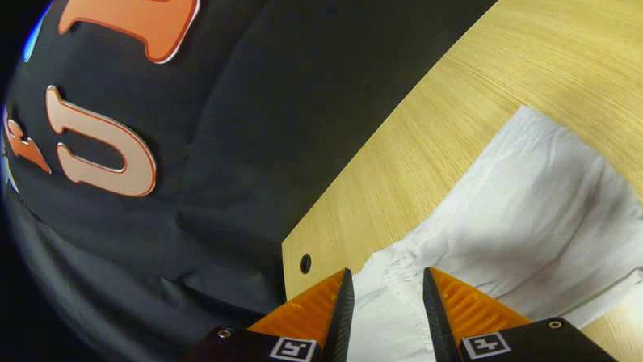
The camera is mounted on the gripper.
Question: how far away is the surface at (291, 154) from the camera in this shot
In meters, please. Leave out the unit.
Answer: 0.451

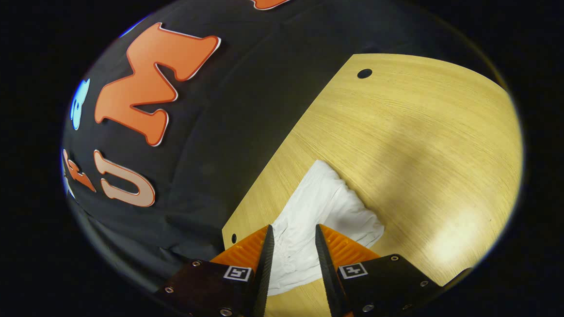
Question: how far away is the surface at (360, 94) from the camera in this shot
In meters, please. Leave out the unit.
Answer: 0.354

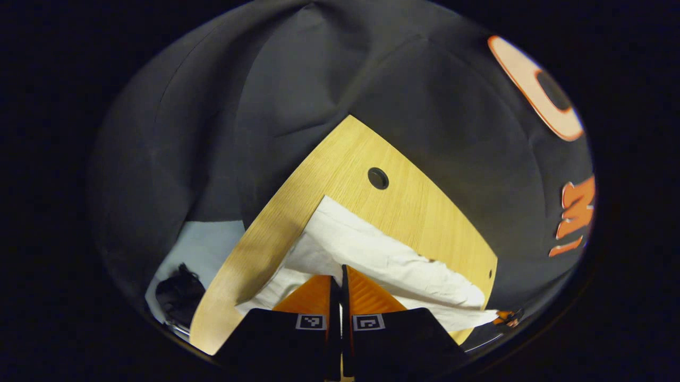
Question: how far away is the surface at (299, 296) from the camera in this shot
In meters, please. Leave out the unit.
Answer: 0.086

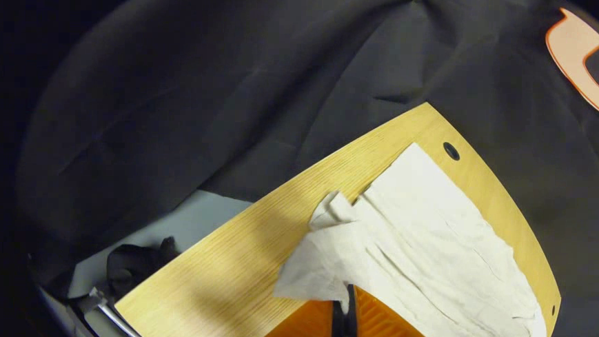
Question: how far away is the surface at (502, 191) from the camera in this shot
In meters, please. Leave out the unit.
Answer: 0.408

